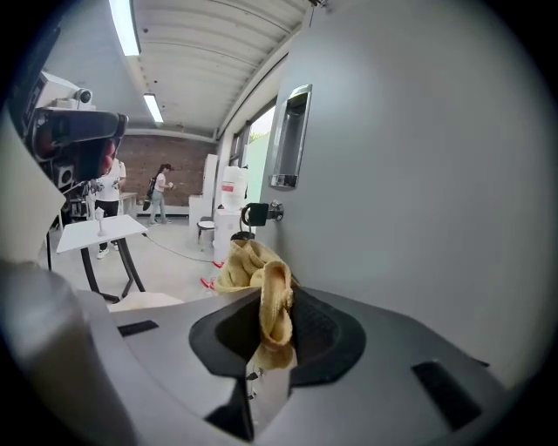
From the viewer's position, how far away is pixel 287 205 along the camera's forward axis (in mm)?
130

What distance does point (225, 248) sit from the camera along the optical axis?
1.502 m

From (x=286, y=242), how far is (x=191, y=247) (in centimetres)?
285.0

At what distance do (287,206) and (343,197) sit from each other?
5.6cm

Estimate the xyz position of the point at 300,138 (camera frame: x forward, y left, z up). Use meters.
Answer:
(0.115, -0.019, 0.080)

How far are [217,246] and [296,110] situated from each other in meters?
1.616

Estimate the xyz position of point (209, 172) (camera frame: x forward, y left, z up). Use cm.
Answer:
(315.0, 188.7, 130.4)

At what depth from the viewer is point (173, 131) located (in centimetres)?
282.6

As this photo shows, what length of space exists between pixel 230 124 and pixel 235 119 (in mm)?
295

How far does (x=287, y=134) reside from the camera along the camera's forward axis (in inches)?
4.94

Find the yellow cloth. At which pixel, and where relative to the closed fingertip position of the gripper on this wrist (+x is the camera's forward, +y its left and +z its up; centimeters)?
(273, 300), offset (-2.0, -0.2, -0.4)

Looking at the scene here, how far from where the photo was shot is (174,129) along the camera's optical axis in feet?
9.381

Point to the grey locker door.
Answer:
(419, 175)

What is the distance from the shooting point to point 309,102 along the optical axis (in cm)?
10.3

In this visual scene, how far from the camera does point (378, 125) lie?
6.4cm

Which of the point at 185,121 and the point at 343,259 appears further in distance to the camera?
the point at 185,121

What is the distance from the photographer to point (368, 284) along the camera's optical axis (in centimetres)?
7.1

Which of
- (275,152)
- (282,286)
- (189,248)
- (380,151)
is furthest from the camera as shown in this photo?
(189,248)

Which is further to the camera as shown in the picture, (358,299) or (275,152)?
(275,152)
